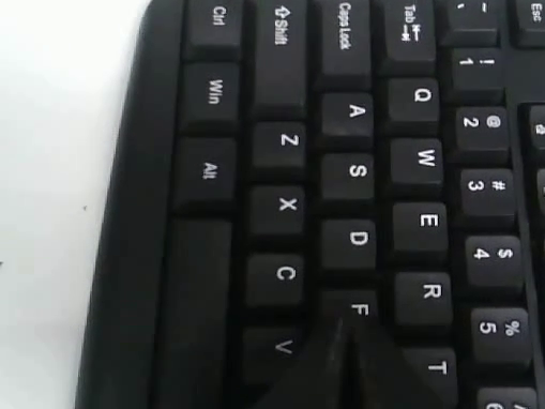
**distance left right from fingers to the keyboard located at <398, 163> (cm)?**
1.5 centimeters right.

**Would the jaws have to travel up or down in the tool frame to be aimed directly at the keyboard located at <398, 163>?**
Up.

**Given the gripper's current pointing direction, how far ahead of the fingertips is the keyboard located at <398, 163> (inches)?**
About 1.7 inches.

